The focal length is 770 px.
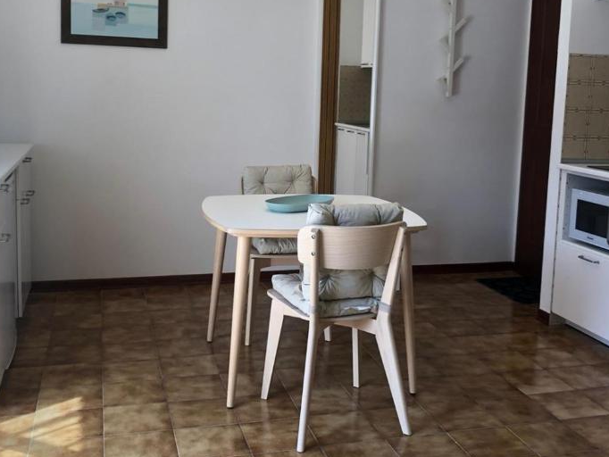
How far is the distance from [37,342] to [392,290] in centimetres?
189

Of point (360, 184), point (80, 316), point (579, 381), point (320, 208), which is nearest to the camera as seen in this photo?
point (320, 208)

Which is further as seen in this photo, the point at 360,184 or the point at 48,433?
the point at 360,184

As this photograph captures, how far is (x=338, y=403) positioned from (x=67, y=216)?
2.22 metres

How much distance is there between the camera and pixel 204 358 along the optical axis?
11.9ft

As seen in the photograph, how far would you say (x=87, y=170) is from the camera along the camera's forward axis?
179 inches

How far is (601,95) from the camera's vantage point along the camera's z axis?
160 inches

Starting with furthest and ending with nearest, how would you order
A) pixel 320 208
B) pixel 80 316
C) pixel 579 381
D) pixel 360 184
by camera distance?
pixel 360 184 > pixel 80 316 > pixel 579 381 > pixel 320 208

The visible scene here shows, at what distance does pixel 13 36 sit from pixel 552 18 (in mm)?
3282

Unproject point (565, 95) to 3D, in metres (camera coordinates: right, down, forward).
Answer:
(1.38, -0.71, 4.03)

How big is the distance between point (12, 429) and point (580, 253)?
2.77 metres

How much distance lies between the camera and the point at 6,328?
3.22 m

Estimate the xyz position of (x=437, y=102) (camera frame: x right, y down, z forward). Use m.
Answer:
(0.88, -0.84, 5.06)

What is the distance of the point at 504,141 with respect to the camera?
17.3ft

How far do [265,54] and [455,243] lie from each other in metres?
1.83

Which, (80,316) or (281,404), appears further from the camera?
(80,316)

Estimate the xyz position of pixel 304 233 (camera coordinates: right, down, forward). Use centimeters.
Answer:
(0, 2, 268)

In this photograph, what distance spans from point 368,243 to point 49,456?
1.30m

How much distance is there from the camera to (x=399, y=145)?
5.04m

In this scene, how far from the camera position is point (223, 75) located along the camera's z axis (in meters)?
4.65

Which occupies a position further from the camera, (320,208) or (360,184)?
(360,184)

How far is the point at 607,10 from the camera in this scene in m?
3.99

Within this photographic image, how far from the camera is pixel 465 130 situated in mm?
5159
